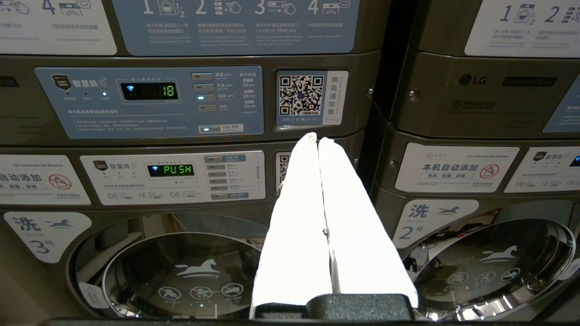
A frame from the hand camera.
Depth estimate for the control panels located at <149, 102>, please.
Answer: 393 millimeters
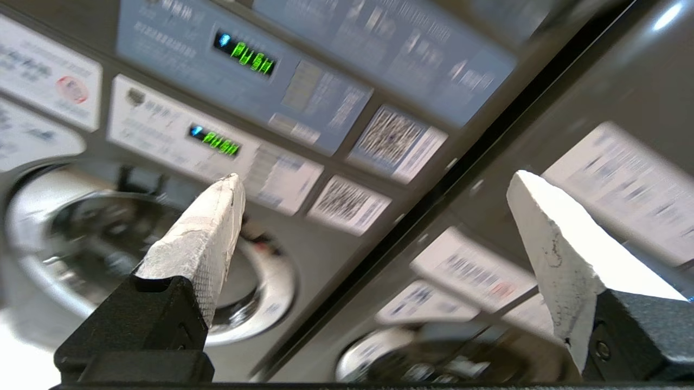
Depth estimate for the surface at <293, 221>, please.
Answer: 565 millimeters
